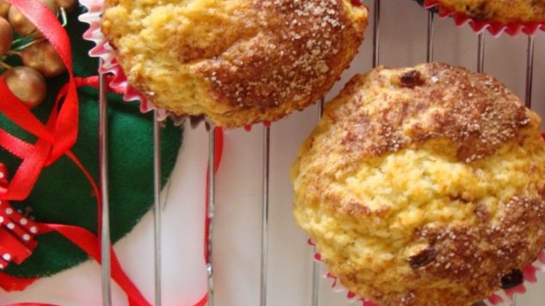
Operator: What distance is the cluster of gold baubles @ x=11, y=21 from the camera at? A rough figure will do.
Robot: 31 centimeters.
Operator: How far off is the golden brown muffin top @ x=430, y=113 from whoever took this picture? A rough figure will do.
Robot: 29 centimeters.
